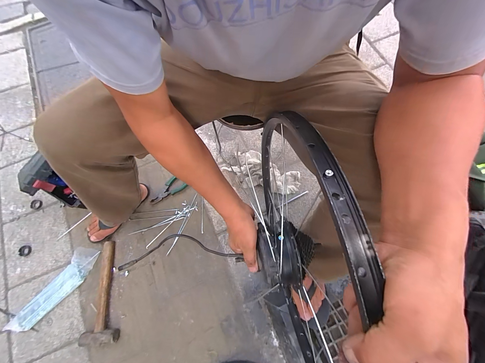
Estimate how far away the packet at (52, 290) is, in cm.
69.4
